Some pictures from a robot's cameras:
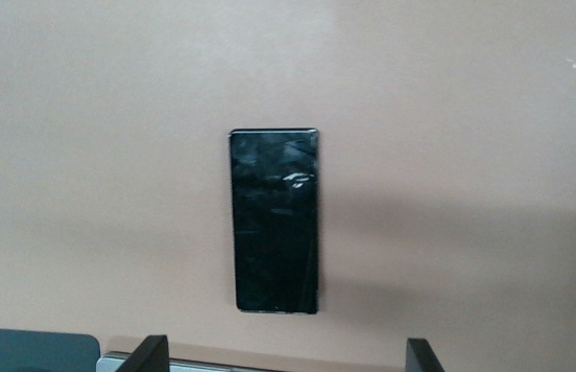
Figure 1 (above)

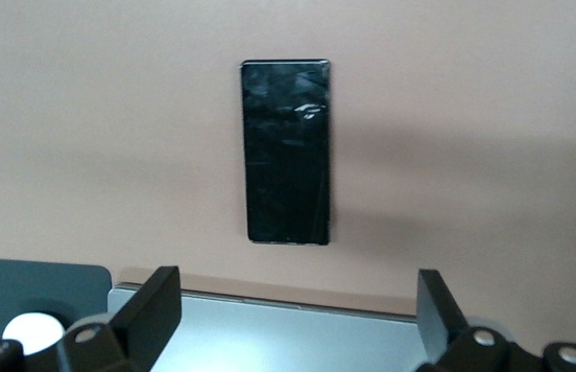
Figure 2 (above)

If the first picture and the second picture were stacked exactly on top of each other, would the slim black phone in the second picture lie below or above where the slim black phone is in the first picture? above
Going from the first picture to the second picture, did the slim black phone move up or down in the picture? up
